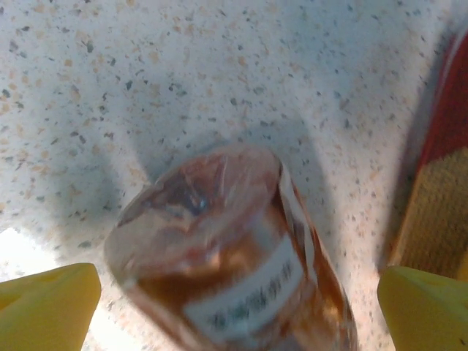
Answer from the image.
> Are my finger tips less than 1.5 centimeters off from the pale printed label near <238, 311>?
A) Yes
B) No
B
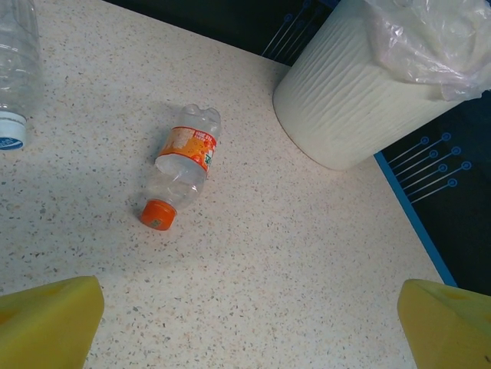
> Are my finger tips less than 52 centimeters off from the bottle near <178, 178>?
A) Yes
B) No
A
